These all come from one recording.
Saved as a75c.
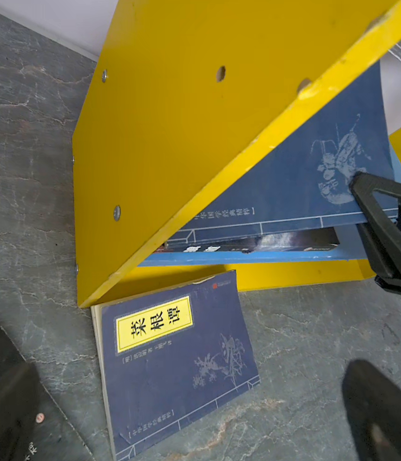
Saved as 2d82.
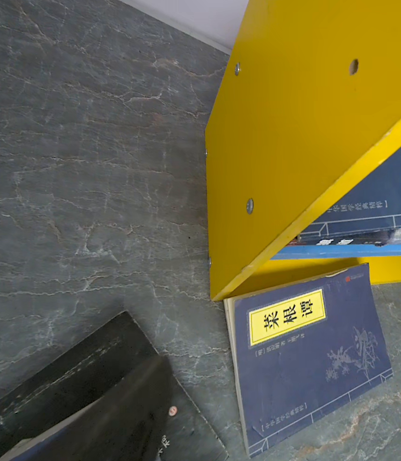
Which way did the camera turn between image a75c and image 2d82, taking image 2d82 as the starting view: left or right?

right

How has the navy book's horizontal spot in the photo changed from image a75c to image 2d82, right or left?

right

